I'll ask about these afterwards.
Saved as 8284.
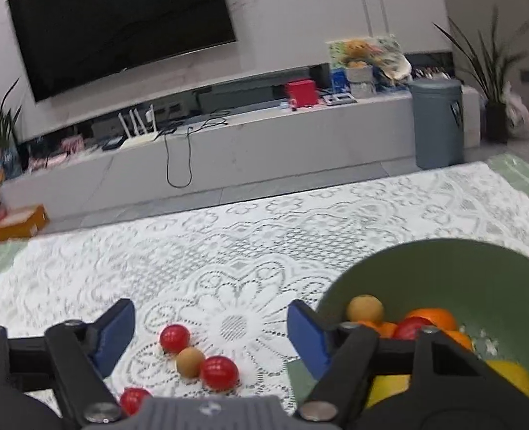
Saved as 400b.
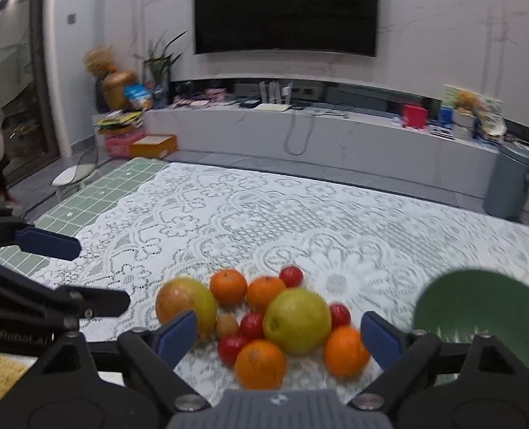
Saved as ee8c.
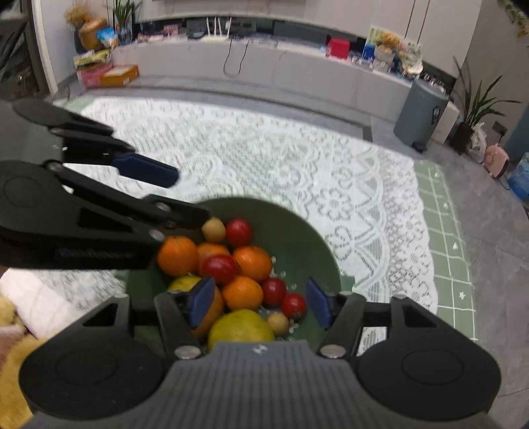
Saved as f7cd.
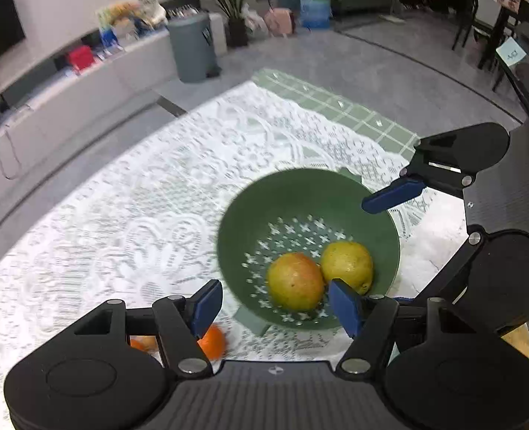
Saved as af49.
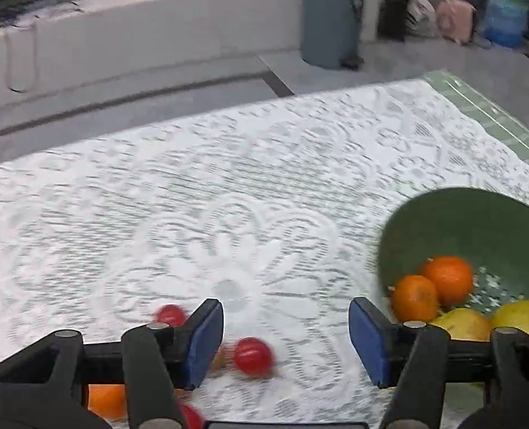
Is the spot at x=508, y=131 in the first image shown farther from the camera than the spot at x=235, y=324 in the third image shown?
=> Yes
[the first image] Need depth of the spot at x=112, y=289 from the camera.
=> 0.45 metres
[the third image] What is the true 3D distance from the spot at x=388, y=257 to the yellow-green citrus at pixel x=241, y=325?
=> 0.24 metres
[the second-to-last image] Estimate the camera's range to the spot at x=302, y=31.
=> 1.98 metres
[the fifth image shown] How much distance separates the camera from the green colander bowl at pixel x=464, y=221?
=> 0.35 metres
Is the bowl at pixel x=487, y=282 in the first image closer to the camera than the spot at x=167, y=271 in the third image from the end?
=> No
